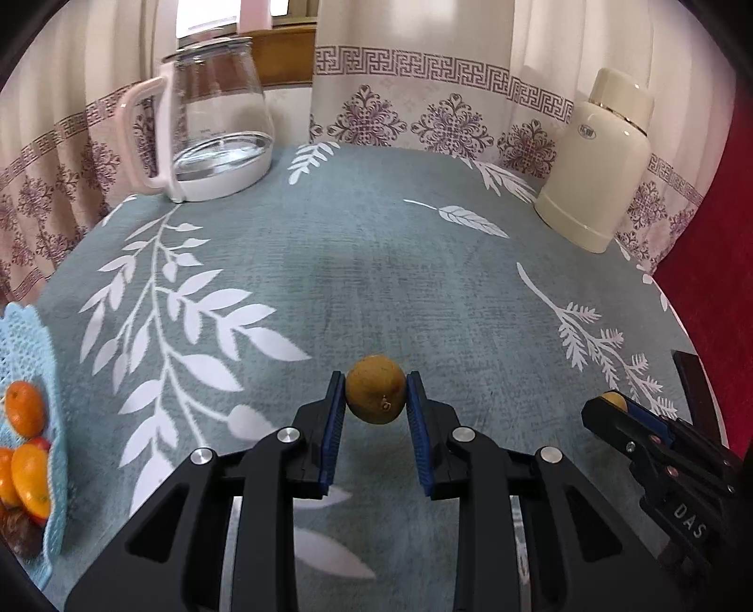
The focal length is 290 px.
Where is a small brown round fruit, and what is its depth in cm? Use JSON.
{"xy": [376, 395], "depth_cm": 10.7}
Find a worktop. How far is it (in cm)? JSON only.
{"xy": [376, 282], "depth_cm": 20.3}
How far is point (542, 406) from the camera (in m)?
0.151
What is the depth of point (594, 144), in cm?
21.8
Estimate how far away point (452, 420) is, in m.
0.089
